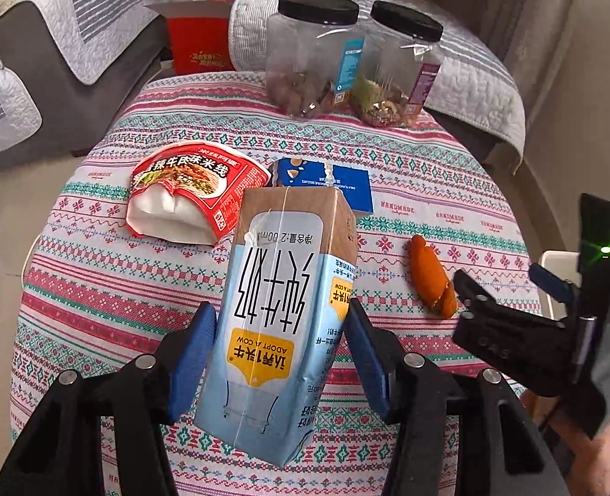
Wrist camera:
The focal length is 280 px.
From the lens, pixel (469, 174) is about 336 mm away.
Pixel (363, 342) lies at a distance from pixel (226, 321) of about 55 mm.
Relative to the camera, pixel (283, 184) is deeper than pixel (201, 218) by 54 mm.
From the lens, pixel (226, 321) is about 108 mm away.
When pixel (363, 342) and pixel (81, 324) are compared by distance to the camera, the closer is pixel (363, 342).
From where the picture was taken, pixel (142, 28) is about 604 mm away.
